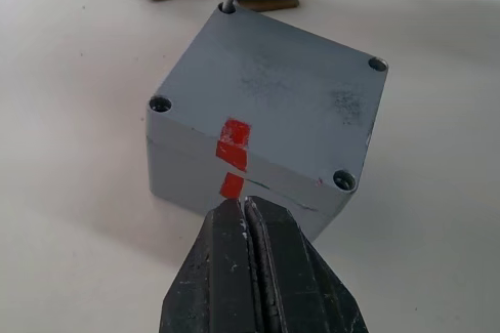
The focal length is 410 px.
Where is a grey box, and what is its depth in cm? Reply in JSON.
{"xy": [304, 92], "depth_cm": 15.1}
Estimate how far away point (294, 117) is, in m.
0.14
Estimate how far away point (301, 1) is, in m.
0.29
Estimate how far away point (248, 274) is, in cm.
6.5
